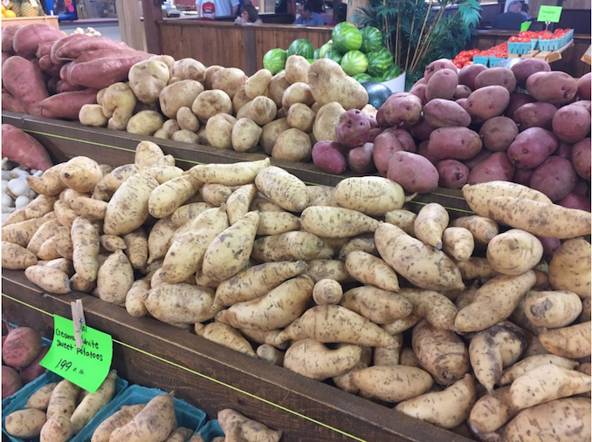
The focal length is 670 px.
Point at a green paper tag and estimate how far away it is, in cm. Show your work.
Position in the image: (80, 358)
Edge pixels: (53, 332), (106, 377)
Span in the image = √((106 − 53)² + (377 − 332)²) = 70 px
Actual span ≈ 11.4 cm
Depth = focal length × actual span ÷ span in the image = 670 × 11.4 ÷ 70 = 109.1 cm
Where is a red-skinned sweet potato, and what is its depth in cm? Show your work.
Position in the image: (68, 104)
Edge pixels: (42, 111), (96, 95)
Span in the image = √((96 − 42)² + (111 − 95)²) = 56 px
Actual span ≈ 13.0 cm
Depth = focal length × actual span ÷ span in the image = 670 × 13.0 ÷ 56 = 155.5 cm
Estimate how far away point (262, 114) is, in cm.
129.0
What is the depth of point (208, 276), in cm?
106.0
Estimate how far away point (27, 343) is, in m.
1.17
